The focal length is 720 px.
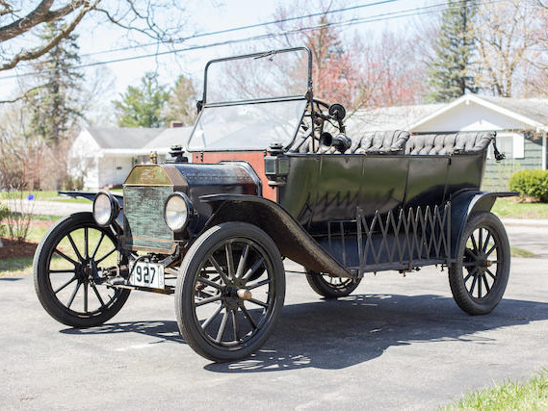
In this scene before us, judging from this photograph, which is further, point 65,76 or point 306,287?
point 65,76

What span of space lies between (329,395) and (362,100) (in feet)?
73.5

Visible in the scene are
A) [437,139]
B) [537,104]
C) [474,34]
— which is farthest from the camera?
[474,34]

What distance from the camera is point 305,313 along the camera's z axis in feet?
23.5

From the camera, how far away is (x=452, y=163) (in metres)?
7.13

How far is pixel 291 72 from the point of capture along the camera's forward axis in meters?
9.81

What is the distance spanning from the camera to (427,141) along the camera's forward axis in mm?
7743

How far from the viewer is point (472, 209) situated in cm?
695

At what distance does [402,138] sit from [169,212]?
3.12 m

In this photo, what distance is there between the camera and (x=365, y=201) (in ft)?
21.2

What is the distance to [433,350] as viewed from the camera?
18.2 ft

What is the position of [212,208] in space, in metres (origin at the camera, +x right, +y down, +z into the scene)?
(-0.46, 0.02, 5.43)

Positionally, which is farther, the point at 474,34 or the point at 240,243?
the point at 474,34

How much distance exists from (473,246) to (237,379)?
11.1 feet

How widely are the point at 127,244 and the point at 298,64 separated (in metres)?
4.30

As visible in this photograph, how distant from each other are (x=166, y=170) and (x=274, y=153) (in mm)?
857

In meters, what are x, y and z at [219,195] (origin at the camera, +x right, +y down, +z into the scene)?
(-0.39, -0.07, 5.07)

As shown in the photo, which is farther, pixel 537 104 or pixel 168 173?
pixel 537 104

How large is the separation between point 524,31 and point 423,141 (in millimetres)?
16680

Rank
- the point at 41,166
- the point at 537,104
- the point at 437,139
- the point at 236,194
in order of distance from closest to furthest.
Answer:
1. the point at 236,194
2. the point at 437,139
3. the point at 537,104
4. the point at 41,166

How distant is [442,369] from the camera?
4.99 meters

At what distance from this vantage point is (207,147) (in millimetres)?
6730

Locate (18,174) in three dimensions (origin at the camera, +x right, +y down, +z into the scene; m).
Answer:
(-8.79, -1.06, 24.91)
